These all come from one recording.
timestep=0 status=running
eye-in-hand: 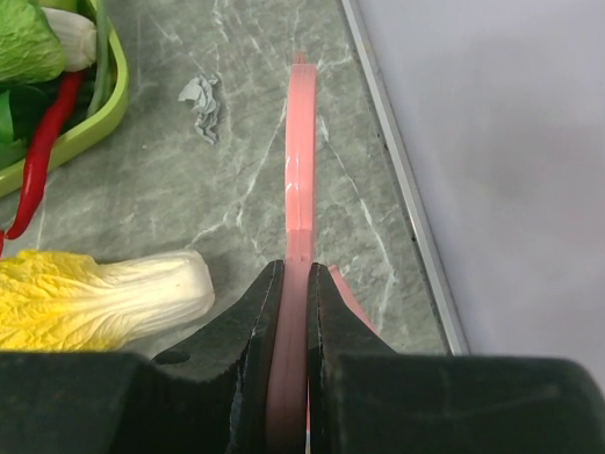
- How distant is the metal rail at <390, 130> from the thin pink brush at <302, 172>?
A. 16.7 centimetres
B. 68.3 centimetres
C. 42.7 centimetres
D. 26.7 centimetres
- C. 42.7 centimetres
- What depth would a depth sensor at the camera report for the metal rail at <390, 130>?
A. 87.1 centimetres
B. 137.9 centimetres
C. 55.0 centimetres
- C. 55.0 centimetres
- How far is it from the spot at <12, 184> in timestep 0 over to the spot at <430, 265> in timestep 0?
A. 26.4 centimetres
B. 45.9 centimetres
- B. 45.9 centimetres
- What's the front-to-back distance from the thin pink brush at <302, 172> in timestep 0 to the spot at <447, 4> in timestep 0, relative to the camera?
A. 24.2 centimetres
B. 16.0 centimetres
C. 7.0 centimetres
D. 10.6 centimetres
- A. 24.2 centimetres
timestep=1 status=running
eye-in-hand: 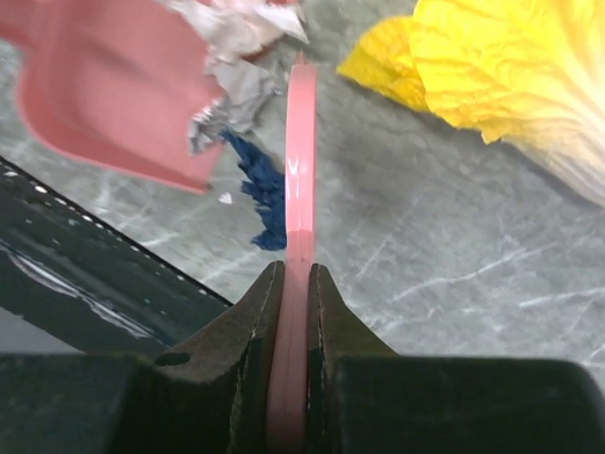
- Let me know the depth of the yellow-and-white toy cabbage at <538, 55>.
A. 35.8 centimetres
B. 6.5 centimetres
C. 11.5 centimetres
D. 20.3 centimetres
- D. 20.3 centimetres
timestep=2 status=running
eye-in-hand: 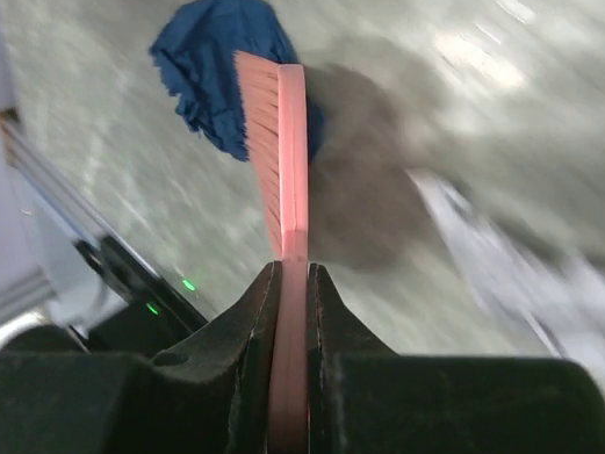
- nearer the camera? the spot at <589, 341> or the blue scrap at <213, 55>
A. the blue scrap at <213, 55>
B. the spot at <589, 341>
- B. the spot at <589, 341>
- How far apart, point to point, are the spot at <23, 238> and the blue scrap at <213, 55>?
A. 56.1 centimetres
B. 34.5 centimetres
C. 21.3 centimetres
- A. 56.1 centimetres
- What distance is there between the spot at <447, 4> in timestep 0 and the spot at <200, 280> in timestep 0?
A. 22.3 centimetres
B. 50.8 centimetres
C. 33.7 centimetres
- C. 33.7 centimetres
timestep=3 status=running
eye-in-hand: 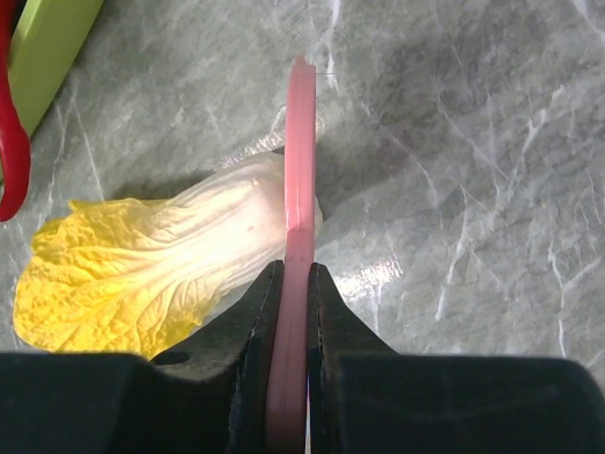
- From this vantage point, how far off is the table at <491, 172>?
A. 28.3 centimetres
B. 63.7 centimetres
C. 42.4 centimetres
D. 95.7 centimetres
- A. 28.3 centimetres
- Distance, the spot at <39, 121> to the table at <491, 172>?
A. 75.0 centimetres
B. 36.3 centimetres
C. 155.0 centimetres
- B. 36.3 centimetres
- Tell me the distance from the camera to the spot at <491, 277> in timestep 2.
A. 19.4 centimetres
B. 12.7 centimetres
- A. 19.4 centimetres
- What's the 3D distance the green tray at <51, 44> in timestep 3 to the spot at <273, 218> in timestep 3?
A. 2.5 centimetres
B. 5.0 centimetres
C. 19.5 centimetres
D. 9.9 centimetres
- C. 19.5 centimetres
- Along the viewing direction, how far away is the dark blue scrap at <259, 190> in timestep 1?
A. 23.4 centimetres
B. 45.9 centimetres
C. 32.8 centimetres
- C. 32.8 centimetres
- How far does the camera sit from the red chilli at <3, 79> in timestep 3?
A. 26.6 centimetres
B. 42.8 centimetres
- A. 26.6 centimetres
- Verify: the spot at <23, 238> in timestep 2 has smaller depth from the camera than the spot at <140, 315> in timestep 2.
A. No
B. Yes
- A. No
